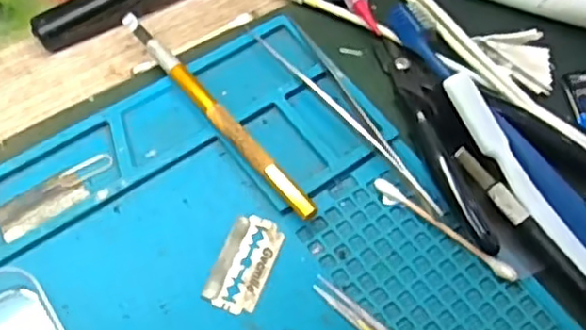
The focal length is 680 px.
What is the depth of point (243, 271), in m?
0.28
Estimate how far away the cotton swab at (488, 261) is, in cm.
29.4
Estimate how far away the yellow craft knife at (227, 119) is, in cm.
30.9
